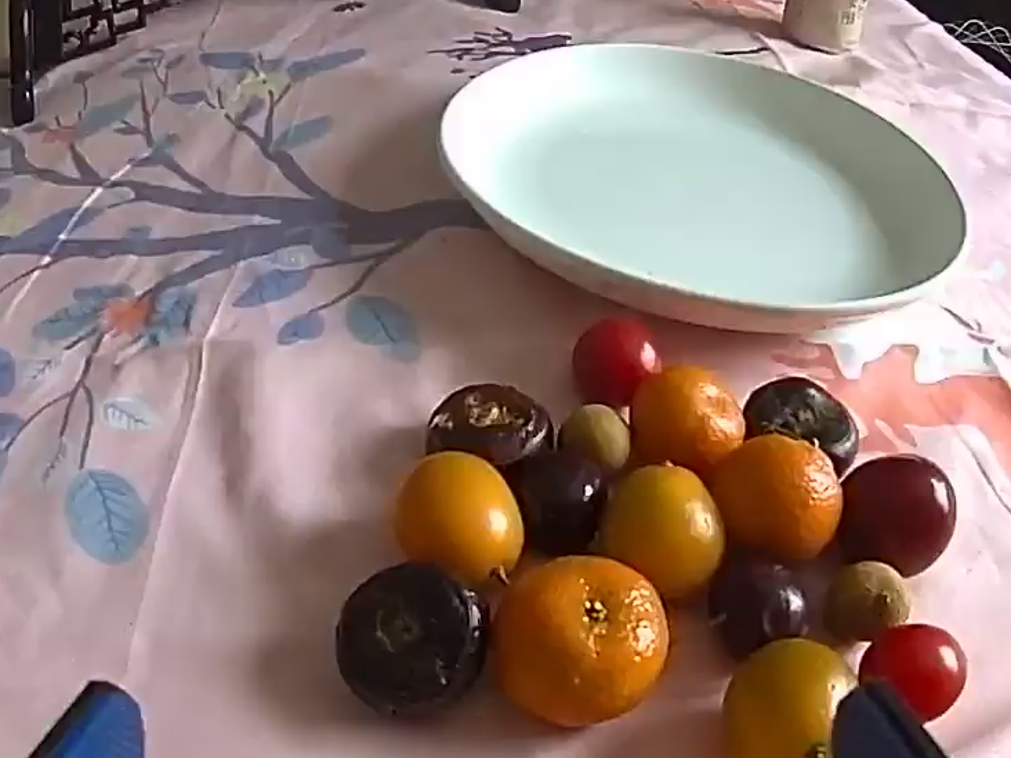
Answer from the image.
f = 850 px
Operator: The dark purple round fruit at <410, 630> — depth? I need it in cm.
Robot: 21.1 centimeters
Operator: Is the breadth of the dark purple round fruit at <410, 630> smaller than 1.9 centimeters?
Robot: No
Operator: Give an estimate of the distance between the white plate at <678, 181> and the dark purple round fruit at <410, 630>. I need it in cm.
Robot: 28.2 centimeters
